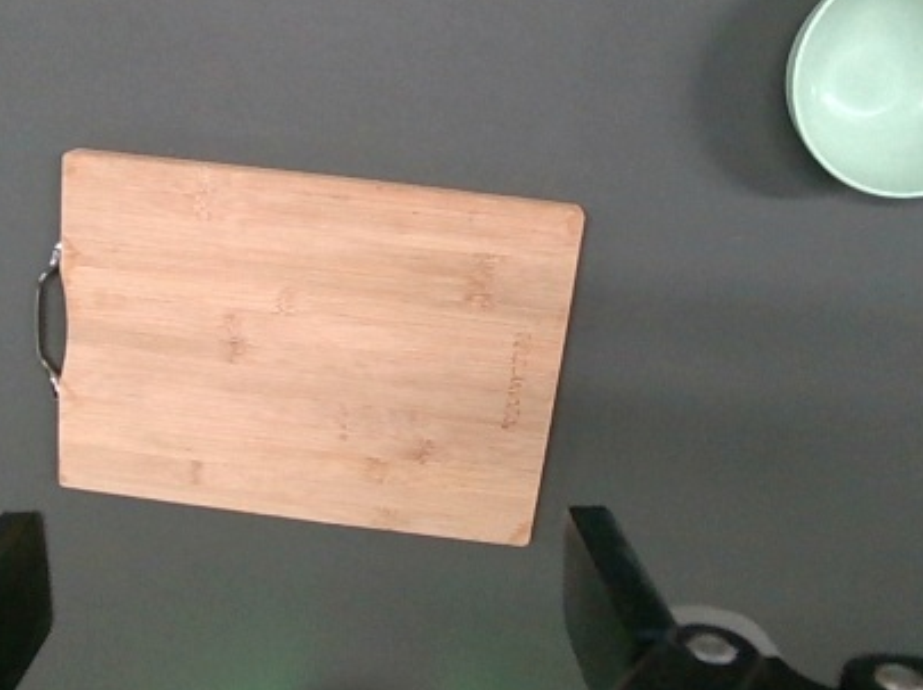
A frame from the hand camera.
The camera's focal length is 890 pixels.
What lateral correction lines the TCP up with the wooden board at (304, 347)? Use cm. Tell me briefly.

Laterally, the wooden board at (304, 347) lies away from the gripper tips by 3cm left.

How much reach is still needed along the approach axis to get level with the wooden board at (304, 347)? Use cm. Tell me briefly.

The approach-axis offset between the TCP and the wooden board at (304, 347) is 41cm.

